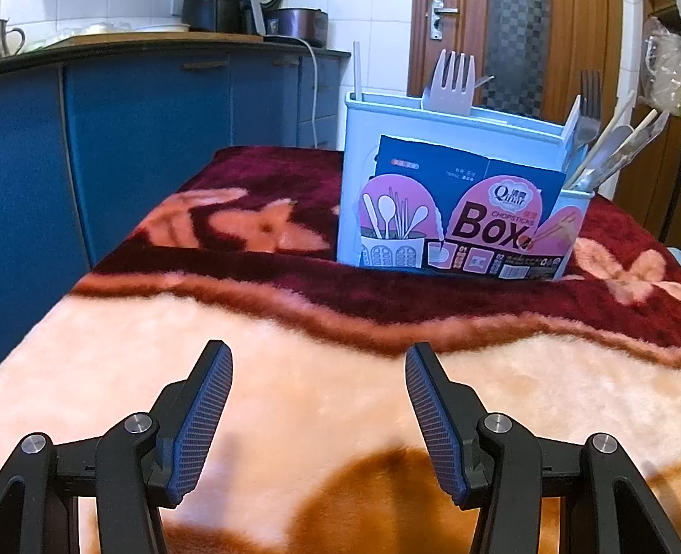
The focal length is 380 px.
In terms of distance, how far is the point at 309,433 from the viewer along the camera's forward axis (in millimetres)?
146

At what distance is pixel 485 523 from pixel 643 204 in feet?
4.19

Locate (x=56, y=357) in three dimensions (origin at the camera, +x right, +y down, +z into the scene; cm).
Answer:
(-15.2, 4.7, 16.0)

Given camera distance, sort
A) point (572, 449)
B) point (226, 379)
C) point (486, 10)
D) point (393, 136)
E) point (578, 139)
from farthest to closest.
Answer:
point (486, 10) > point (578, 139) > point (393, 136) > point (226, 379) > point (572, 449)

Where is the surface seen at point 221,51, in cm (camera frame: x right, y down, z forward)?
(-27.7, -52.9, 74.7)

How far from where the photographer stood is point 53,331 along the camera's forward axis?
0.17m

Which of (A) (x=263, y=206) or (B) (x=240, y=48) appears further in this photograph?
(B) (x=240, y=48)

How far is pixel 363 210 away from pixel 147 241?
19.4cm

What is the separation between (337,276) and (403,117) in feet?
0.35

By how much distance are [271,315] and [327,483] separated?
0.341 feet

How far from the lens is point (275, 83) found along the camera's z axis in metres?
1.01

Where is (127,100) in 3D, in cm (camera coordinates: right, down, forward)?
(-39.1, -31.9, 56.0)

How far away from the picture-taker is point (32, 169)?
16.75 inches

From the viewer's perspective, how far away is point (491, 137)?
207mm

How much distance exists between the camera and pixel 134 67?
54.5 cm

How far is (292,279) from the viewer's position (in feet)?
0.78

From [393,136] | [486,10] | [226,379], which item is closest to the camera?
[226,379]

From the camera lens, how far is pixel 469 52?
1216 millimetres

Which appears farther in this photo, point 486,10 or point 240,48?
point 486,10

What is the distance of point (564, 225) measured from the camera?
0.23 metres

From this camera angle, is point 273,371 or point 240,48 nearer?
point 273,371

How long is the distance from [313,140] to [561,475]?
141.1cm

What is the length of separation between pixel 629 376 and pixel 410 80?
1458 millimetres
